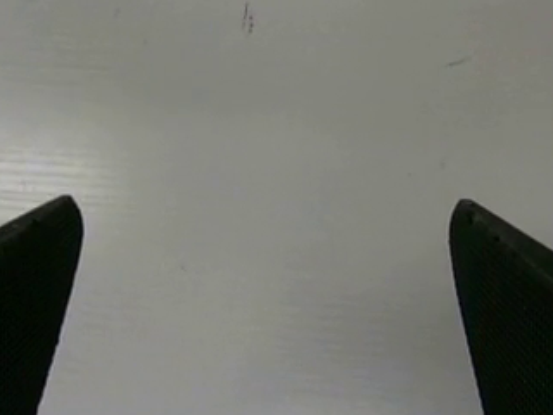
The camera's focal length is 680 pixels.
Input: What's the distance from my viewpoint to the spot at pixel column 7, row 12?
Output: About 14.2 inches
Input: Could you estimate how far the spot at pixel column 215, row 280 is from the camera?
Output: About 14.3 inches
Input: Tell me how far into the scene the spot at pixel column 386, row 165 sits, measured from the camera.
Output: About 14.5 inches
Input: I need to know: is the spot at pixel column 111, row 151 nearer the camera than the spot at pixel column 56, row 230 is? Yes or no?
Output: No
